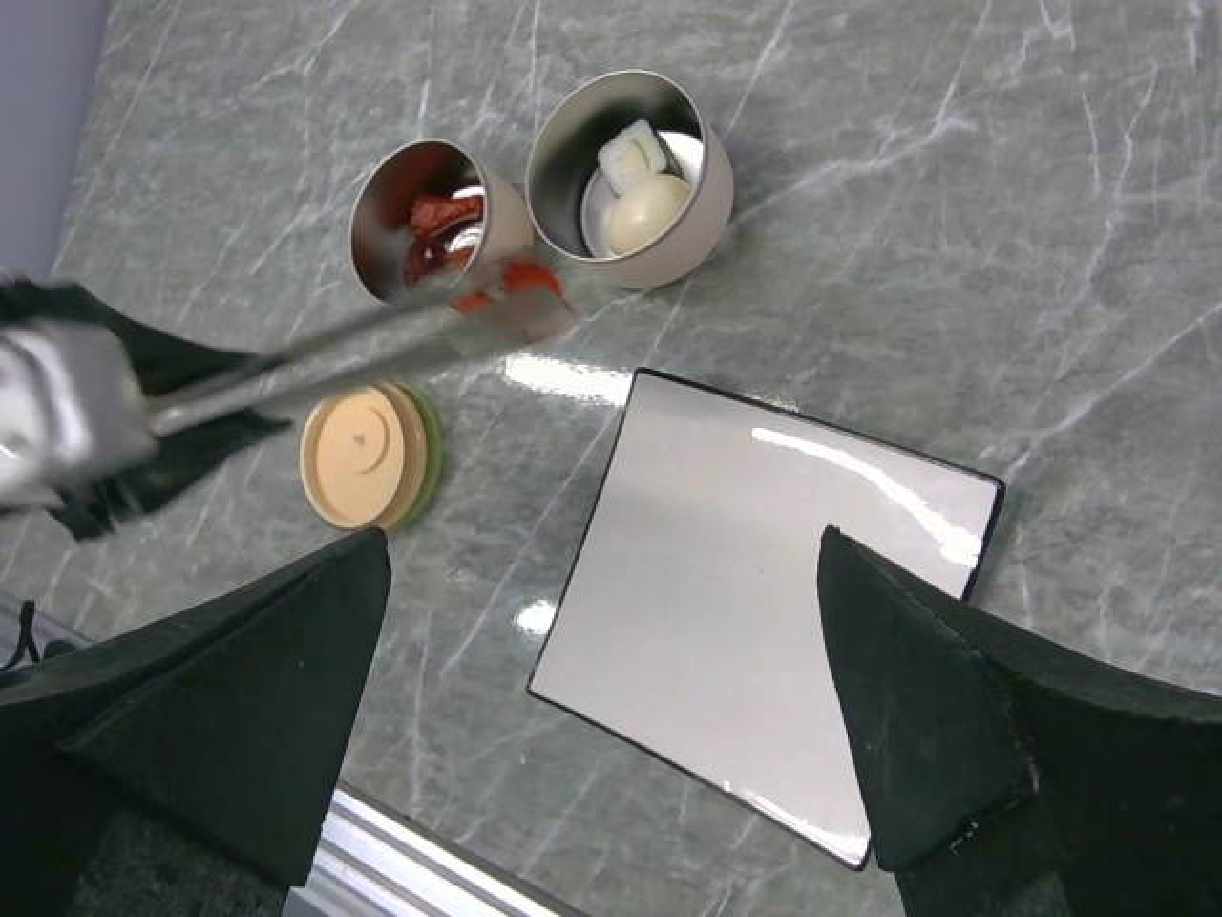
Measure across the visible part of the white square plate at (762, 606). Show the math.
Real span: about 21.3 cm
Edge pixels: (699, 777), (824, 423)
Span in the image = sqrt((824 - 699)^2 + (777 - 423)^2) = 375 px
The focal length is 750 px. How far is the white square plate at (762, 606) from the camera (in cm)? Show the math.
Distance from the camera = focal length * real span / span in the image = 750 * 21.3 / 375 = 42.6 cm
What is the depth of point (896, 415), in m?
0.415
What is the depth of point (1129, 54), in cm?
38.3
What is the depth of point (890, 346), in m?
0.420
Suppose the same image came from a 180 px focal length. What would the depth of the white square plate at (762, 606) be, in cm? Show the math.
Distance from the camera = focal length * real span / span in the image = 180 * 21.3 / 375 = 10.2 cm
